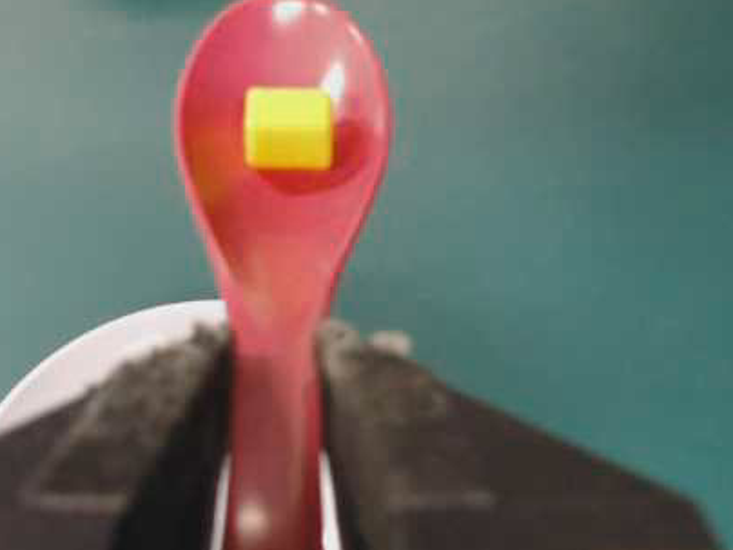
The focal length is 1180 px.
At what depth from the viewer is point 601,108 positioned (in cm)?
52.9

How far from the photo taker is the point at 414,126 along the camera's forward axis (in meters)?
0.519

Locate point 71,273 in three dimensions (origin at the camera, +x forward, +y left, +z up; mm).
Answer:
(467, 118, 1)

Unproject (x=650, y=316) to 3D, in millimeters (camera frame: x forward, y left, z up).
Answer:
(466, -110, -16)

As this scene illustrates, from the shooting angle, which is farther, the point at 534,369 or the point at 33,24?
the point at 33,24

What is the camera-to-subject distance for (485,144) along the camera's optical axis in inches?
20.25

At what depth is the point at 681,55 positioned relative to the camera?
54.9 cm

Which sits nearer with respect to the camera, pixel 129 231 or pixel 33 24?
pixel 129 231

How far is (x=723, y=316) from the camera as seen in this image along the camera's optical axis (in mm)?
467

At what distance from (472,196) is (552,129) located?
53mm

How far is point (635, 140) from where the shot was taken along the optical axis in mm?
518

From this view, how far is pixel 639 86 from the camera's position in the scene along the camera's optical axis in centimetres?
53.7

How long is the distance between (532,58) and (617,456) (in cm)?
20.0

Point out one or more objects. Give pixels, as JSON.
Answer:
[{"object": "spoon", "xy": [280, 193]}, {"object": "block", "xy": [287, 129]}]

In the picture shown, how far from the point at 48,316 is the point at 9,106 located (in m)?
0.116

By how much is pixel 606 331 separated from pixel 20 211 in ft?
0.795

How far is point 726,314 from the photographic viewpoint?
1.534 ft

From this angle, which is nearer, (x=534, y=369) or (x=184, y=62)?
(x=534, y=369)
